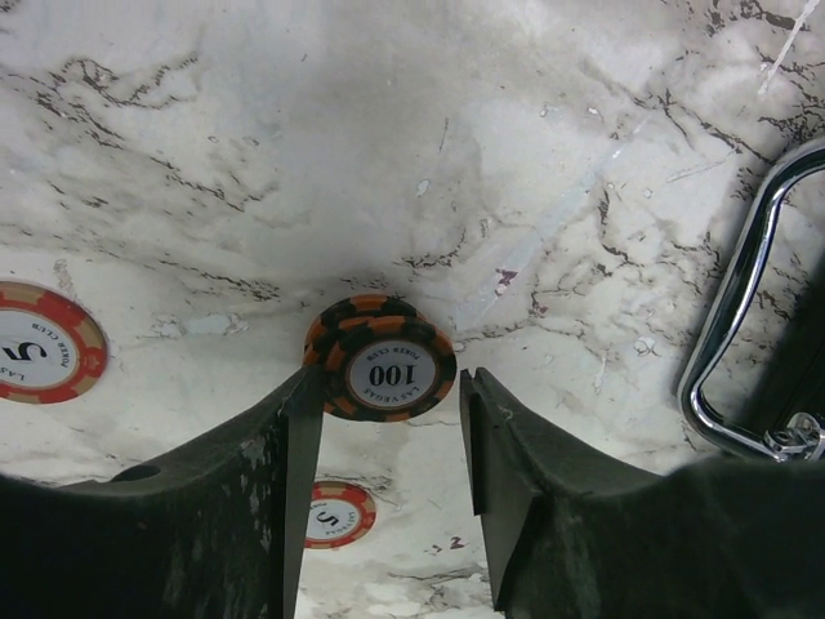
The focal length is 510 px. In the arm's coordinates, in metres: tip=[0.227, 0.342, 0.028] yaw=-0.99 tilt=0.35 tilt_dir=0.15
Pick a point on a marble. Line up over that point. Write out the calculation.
Marble: pixel (536, 168)
Spot straight below the gripper: (396, 379)
Error right in the picture ≈ 0.041 m
Error up in the picture ≈ 0.057 m
Picture right, in the arm's axes = (cos(yaw), sin(yaw)) = (cos(-0.99), sin(-0.99)) = (0.549, -0.836)
Picture up, in the arm's axes = (-sin(yaw), cos(yaw)) = (0.836, 0.549)
Move = error right × picture right + error up × picture up = 0.041 × (0.549, -0.836) + 0.057 × (0.836, 0.549) = (0.070, -0.003) m
Goal = tip + move = (0.227, 0.342) + (0.070, -0.003) = (0.297, 0.339) m
Distance to move = √(0.070² + (-0.003)²) = 0.070 m
Lined up before moving (within 0.02 m)? 0.070 ≥ 0.02, so no
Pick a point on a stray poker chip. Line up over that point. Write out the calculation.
Stray poker chip: pixel (53, 344)
Spot straight below the gripper: (396, 379)
Error right in the picture ≈ -0.094 m
Error up in the picture ≈ 0.016 m
Picture right, in the arm's axes = (cos(yaw), sin(yaw)) = (cos(-0.99), sin(-0.99)) = (0.549, -0.836)
Picture up, in the arm's axes = (-sin(yaw), cos(yaw)) = (0.836, 0.549)
Move = error right × picture right + error up × picture up = -0.094 × (0.549, -0.836) + 0.016 × (0.836, 0.549) = (-0.038, 0.087) m
Goal = tip + move = (0.227, 0.342) + (-0.038, 0.087) = (0.189, 0.429) m
Distance to move = √((-0.038)² + 0.087²) = 0.095 m
Lined up before moving (within 0.02 m)? 0.095 ≥ 0.02, so no
